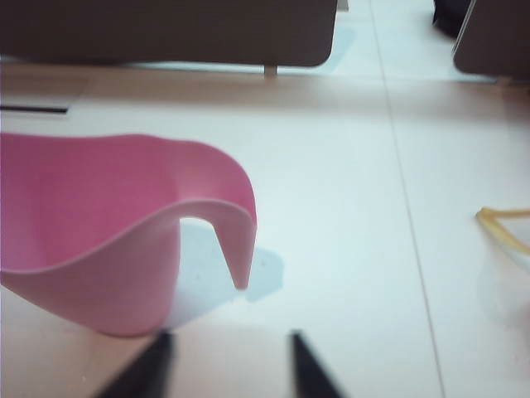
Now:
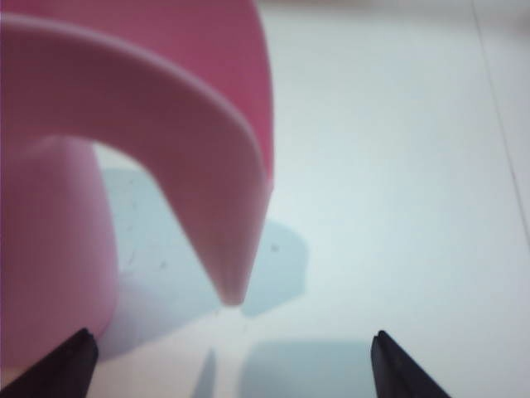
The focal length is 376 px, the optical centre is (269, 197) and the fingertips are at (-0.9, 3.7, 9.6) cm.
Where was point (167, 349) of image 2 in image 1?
[203, 323]
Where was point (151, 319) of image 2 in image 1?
[193, 307]
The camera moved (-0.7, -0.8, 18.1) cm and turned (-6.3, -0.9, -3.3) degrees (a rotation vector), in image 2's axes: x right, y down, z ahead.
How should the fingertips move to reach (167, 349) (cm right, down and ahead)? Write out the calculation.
Match in image 1: (203, 323)
Lens distortion: small
Corrected for the turn = (203, 323) rotated by (6.3, 0.9, 3.3) degrees = (205, 275)
Disparity in y = 275 - 349 = -74 px
Pixels from centre = 275 - 197 = 78 px
Depth = (focal length * move down - pixels from centre * move ahead) / disparity = (376 * (-0.8) - 78 * 18.1) / (-74) = (-300.8 - 1411.8) / (-74) = -1712.6 / (-74) = 23.1 cm
Right of the camera = (x - centre x) * depth / focal length = (167 - 269) * 23.1 / 376 = -6.3 cm
Down from the camera = (y - centre y) * depth / focal length = (349 - 197) * 23.1 / 376 = 9.3 cm
Offset = (right, down, depth) - fingertips = (-6.3, 9.3, 23.1) - (-0.9, 3.7, 9.6) = (-5.4, 5.6, 13.5) cm
Between the fingers? no
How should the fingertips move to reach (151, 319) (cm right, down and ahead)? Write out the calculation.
Match in image 1: (193, 307)
Lens distortion: small
Corrected for the turn = (193, 307) rotated by (6.3, 0.9, 3.3) degrees = (196, 259)
Disparity in y = 259 - 319 = -60 px
Pixels from centre = 259 - 197 = 62 px
Depth = (focal length * move down - pixels from centre * move ahead) / disparity = (376 * (-0.8) - 62 * 18.1) / (-60) = (-300.8 - 1122.2) / (-60) = -1423 / (-60) = 23.7 cm
Right of the camera = (x - centre x) * depth / focal length = (151 - 269) * 23.7 / 376 = -7.4 cm
Down from the camera = (y - centre y) * depth / focal length = (319 - 197) * 23.7 / 376 = 7.7 cm
Offset = (right, down, depth) - fingertips = (-7.4, 7.7, 23.7) - (-0.9, 3.7, 9.6) = (-6.5, 4.0, 14.1) cm
Between the fingers? no
